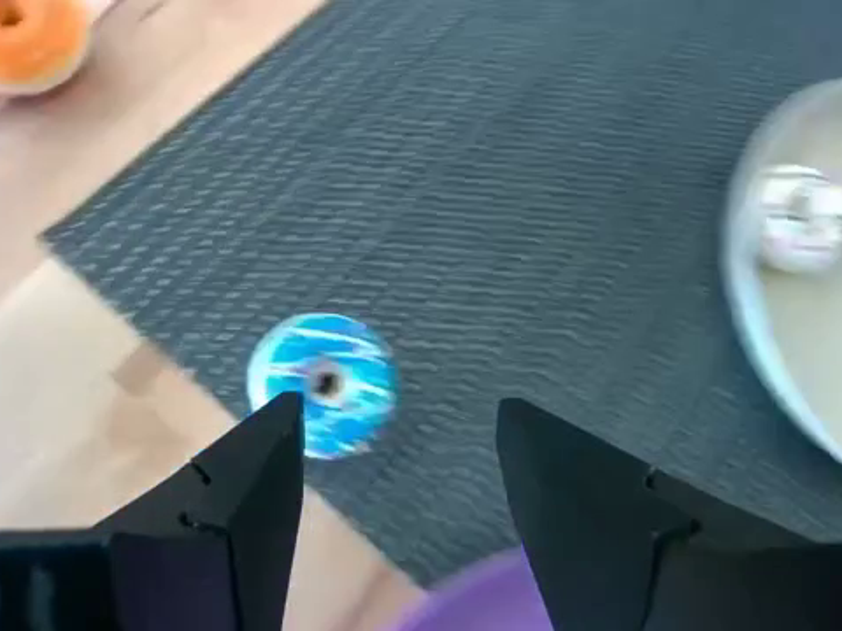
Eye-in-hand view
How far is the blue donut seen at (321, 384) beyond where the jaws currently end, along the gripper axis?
Roughly 82 mm ahead of the tips.
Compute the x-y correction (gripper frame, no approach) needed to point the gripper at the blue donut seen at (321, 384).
It's 23 mm to the left and 33 mm down.
